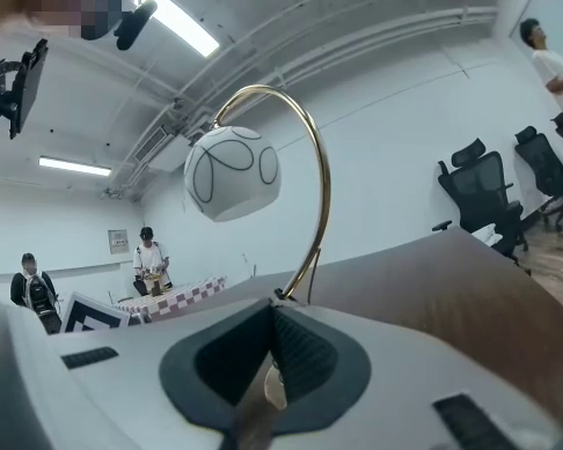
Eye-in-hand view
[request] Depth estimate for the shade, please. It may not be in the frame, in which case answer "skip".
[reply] Looks like 0.17 meters.
